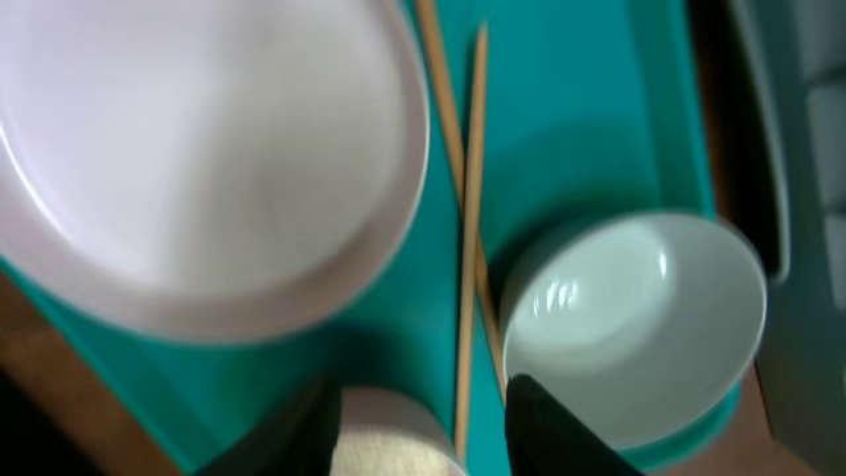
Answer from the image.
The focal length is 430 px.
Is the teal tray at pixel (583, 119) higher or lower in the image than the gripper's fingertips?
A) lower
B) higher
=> B
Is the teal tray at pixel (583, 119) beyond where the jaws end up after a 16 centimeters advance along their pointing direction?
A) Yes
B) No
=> B
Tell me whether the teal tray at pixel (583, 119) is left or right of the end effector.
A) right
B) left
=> A
